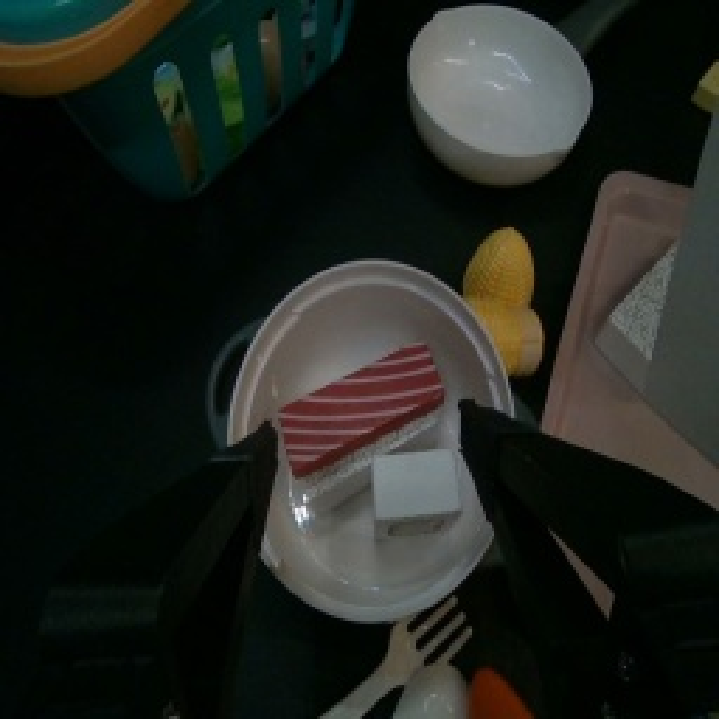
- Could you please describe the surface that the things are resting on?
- A dark, black surface
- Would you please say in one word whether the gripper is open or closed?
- Open
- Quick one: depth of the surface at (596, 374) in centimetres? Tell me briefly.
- Roughly 22.6cm.
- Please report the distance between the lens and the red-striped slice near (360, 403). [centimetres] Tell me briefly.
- About 19.7cm from the camera.
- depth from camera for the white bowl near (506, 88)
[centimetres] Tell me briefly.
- Somewhere near 29.7cm.
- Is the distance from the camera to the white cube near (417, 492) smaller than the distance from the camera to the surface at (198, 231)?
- Yep
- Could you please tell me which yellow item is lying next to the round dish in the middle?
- A toy corn cob
